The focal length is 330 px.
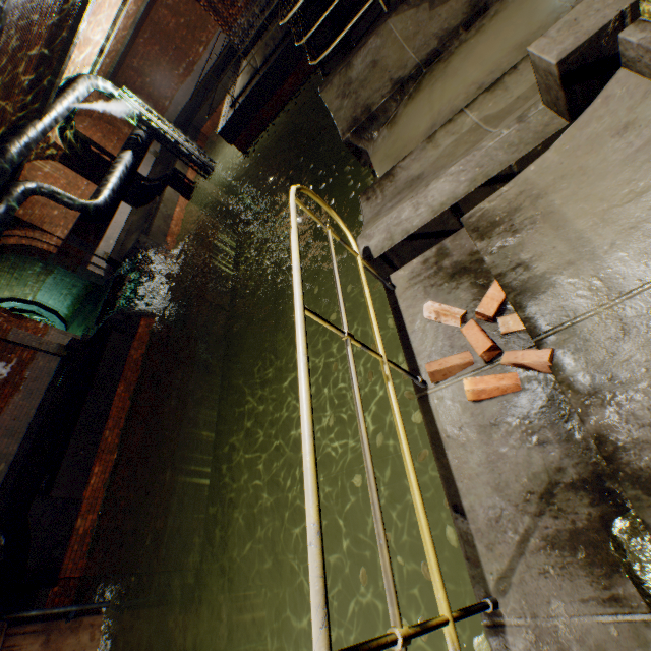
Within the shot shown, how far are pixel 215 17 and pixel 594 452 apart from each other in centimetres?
1698

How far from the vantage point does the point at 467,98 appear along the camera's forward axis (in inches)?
149

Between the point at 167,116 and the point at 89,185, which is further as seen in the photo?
the point at 167,116

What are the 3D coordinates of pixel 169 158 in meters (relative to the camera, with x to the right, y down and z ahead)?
(-9.71, -10.40, 20.23)

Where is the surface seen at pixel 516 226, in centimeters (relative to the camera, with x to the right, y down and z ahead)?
(136, -71, 231)

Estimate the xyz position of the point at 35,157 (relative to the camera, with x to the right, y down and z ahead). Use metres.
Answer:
(-12.50, -7.24, 14.01)

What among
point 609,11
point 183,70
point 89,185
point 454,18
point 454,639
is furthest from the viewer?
point 183,70

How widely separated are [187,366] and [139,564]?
241 inches

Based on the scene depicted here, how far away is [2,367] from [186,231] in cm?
903

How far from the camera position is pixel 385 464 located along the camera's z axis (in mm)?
7992

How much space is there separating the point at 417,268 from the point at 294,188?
131cm

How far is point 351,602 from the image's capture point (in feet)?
24.1

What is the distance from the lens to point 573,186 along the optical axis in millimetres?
2100

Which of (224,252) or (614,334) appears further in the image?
(224,252)

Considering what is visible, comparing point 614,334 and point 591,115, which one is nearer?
point 614,334

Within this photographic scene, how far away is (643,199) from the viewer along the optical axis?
1.76 metres

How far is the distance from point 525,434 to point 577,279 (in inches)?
37.6

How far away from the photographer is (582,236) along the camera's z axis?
196 centimetres

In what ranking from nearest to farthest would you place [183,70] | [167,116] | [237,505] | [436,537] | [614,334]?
[614,334]
[436,537]
[237,505]
[183,70]
[167,116]

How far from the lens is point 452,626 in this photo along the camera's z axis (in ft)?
4.24

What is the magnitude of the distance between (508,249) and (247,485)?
10.8m

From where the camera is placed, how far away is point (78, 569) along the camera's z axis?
7.62 m

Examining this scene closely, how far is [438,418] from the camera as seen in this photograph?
7.36 ft
